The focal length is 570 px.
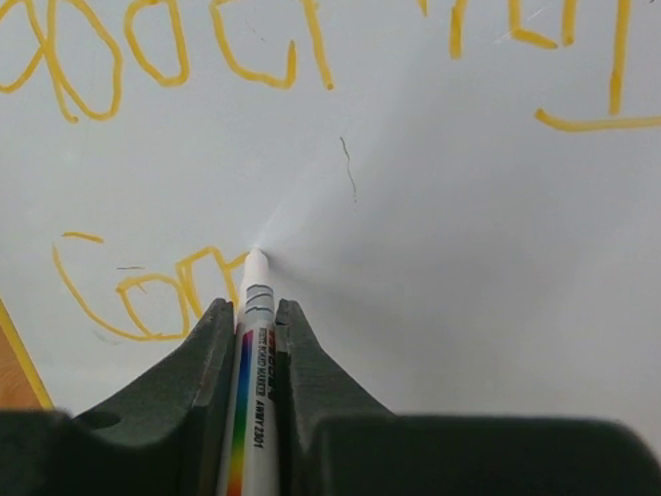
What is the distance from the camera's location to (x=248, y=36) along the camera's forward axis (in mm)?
161

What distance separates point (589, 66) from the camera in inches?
6.08

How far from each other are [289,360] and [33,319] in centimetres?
17.2

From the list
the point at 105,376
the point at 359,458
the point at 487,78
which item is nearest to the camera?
the point at 359,458

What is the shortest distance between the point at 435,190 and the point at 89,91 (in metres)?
0.113

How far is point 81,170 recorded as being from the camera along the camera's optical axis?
0.626ft

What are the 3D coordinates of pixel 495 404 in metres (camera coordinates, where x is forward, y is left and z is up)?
(0.218, -0.060, -0.058)

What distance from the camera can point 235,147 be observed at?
0.179 metres

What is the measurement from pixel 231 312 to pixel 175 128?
7.2cm

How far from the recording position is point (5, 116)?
18.4 cm

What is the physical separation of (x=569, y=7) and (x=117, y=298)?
0.584ft

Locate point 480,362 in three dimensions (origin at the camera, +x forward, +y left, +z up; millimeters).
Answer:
(209, -52, -40)

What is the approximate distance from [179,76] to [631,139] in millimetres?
130

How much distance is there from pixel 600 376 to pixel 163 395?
16.9 cm

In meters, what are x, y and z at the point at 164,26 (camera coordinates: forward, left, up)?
(0.162, 0.049, 0.065)

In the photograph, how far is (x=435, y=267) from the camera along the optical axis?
7.54 inches

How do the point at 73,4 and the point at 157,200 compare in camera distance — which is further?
the point at 157,200

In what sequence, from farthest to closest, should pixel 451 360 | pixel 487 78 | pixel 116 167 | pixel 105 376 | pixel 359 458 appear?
pixel 105 376
pixel 451 360
pixel 116 167
pixel 487 78
pixel 359 458

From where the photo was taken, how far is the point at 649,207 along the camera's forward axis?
0.172m

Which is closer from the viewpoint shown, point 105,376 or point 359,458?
point 359,458

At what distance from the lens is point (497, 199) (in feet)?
0.580

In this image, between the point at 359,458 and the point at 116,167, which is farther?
the point at 116,167

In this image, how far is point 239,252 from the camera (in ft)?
0.655
